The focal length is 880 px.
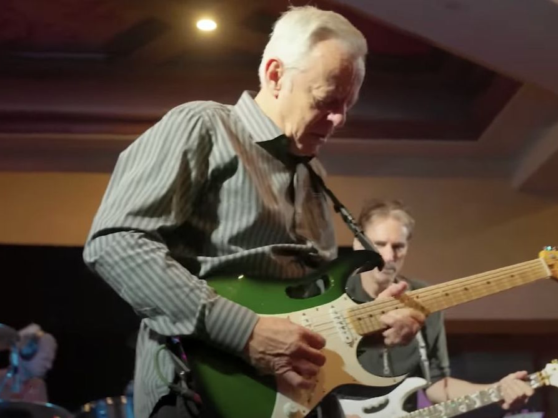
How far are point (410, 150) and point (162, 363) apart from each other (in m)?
4.43

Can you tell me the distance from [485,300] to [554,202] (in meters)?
0.87

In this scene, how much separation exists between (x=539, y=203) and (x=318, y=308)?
185 inches

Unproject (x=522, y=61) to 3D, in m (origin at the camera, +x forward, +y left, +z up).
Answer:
(3.98, -1.09, 0.66)

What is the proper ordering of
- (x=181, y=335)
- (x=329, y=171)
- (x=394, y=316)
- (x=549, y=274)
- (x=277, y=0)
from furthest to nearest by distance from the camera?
(x=329, y=171), (x=277, y=0), (x=549, y=274), (x=394, y=316), (x=181, y=335)

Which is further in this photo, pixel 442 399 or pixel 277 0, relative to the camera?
pixel 277 0

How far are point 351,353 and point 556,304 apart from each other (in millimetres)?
4517

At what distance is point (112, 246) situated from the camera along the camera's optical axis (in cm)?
130

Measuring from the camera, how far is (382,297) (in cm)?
159

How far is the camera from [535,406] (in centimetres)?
584

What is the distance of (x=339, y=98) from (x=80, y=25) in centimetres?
338

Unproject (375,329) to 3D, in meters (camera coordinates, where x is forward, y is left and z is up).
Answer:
(1.51, -0.16, -0.21)

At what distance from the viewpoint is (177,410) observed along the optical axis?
129cm

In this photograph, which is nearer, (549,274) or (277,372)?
(277,372)

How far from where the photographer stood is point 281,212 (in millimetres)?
1465

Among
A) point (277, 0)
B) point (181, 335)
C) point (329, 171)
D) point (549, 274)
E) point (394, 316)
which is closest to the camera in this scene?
point (181, 335)

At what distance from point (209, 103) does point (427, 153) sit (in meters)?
4.30

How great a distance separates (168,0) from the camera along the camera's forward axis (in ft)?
14.3

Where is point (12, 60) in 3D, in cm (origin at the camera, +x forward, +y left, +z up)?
(490, 150, 83)

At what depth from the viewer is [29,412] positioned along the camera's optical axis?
406 centimetres

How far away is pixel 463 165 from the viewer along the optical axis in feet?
19.0

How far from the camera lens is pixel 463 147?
557cm

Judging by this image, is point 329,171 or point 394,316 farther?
point 329,171
